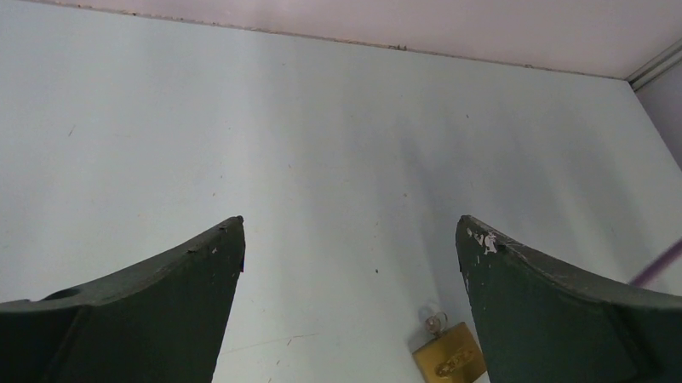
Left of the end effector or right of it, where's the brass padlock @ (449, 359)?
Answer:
Hmm, right.
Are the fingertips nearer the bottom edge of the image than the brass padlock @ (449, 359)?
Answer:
No.
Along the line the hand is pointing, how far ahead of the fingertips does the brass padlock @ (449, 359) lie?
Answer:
Approx. 14 mm.
